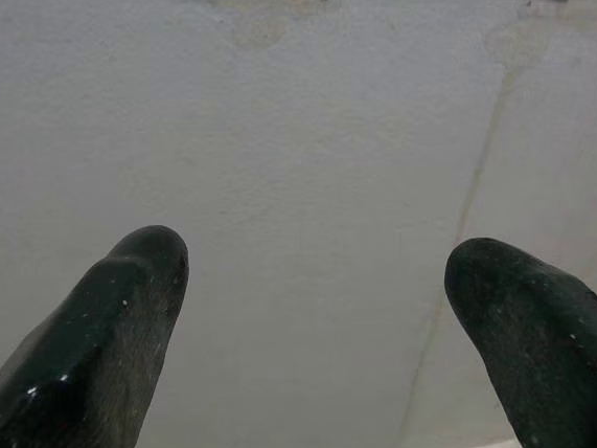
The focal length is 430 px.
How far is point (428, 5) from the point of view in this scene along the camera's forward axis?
328mm

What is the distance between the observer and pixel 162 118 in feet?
1.083

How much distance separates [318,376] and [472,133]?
0.357m

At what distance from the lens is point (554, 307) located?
7.1cm

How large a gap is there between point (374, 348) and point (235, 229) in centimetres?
26.9

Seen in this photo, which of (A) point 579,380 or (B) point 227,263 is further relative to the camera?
(B) point 227,263

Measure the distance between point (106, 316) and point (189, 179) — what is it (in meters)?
0.314

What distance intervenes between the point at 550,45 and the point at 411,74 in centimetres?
13.0

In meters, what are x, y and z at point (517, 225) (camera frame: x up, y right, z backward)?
(-0.002, 0.251, -0.492)

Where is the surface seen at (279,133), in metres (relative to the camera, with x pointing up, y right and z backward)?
(0.077, -0.016, -0.362)

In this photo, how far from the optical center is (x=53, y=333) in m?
0.060

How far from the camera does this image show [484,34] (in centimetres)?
35.2

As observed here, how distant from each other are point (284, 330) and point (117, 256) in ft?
1.433

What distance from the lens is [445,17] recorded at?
0.337 meters

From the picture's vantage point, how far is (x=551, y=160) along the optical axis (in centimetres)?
44.9

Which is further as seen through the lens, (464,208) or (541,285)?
(464,208)

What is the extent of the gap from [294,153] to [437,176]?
15.2 cm

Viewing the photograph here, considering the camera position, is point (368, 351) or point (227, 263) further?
point (368, 351)

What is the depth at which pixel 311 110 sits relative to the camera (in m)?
0.356

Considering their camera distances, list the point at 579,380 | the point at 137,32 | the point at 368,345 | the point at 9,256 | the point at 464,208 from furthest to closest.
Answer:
1. the point at 368,345
2. the point at 464,208
3. the point at 9,256
4. the point at 137,32
5. the point at 579,380

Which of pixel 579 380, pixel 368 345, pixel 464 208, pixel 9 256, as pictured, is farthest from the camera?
pixel 368 345

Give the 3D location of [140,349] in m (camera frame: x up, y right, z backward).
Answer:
(-0.022, -0.028, -0.073)

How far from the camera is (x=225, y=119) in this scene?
1.125 ft
